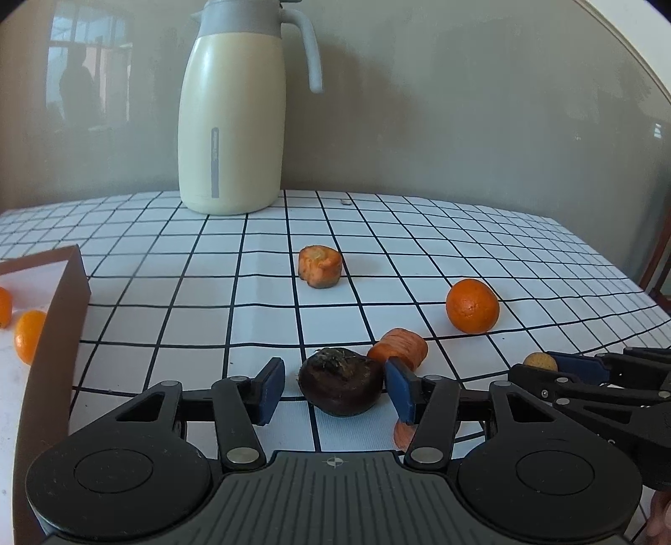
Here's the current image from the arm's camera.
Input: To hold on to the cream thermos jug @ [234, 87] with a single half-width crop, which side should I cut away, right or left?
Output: right
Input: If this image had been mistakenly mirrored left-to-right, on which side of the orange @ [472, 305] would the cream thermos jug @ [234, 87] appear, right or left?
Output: right
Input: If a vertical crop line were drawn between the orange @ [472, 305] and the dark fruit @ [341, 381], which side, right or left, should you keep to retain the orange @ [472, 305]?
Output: right
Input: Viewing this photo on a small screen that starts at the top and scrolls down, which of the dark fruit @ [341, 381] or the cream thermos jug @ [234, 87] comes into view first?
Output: the cream thermos jug
